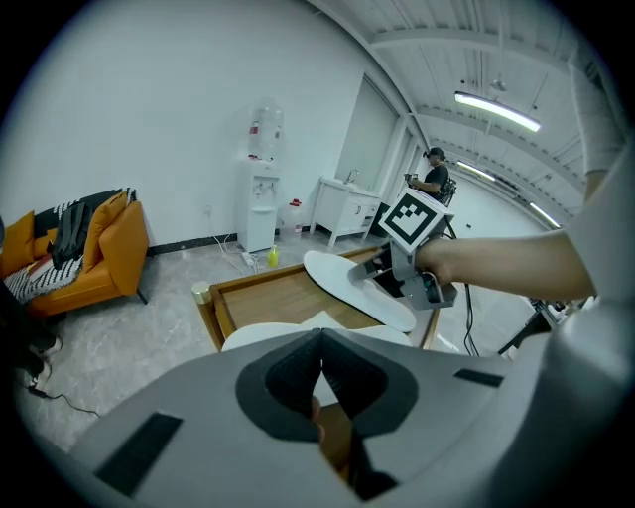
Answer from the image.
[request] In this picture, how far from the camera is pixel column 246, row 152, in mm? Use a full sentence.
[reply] The depth of pixel column 246, row 152 is 1085 mm.
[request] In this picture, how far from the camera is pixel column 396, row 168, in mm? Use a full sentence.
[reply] The depth of pixel column 396, row 168 is 3177 mm.
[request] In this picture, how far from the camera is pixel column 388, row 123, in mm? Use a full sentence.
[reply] The depth of pixel column 388, row 123 is 2134 mm.
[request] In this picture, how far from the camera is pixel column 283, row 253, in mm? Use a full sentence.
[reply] The depth of pixel column 283, row 253 is 1563 mm.
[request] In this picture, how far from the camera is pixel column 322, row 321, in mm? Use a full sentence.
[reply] The depth of pixel column 322, row 321 is 229 mm.
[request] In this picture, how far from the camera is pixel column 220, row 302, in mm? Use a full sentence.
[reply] The depth of pixel column 220, row 302 is 189 mm.
